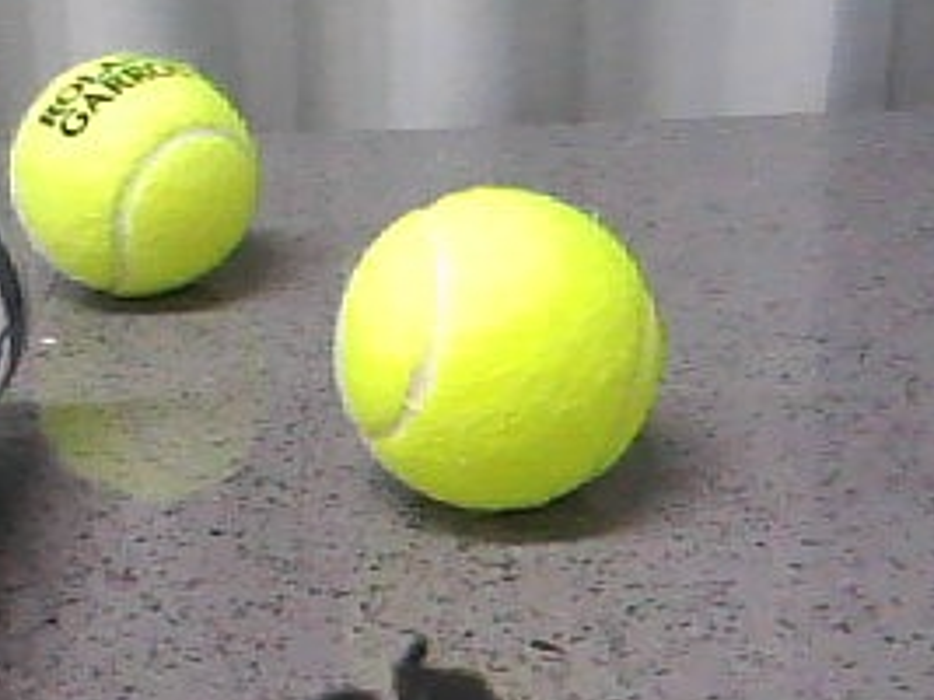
To fit around the tennis ball at (501,344), the fingers should spread 6.5 cm.
